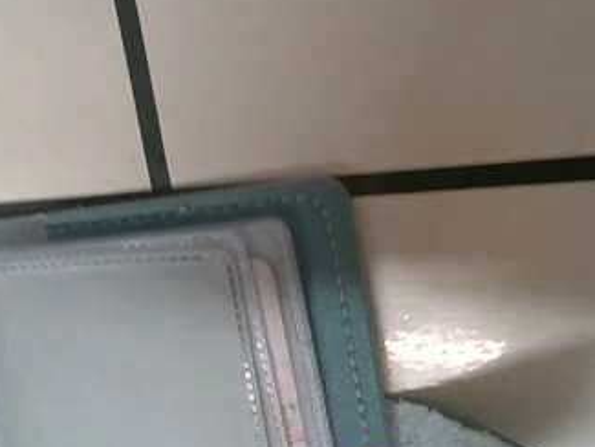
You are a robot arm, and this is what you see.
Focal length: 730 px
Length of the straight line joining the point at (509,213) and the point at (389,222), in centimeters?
1.9 cm

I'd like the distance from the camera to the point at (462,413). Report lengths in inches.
5.0 in

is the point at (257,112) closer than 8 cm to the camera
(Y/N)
N

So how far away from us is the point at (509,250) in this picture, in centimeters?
11.6 cm

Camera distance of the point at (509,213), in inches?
4.5 in

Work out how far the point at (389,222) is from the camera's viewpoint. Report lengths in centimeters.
11.9 cm

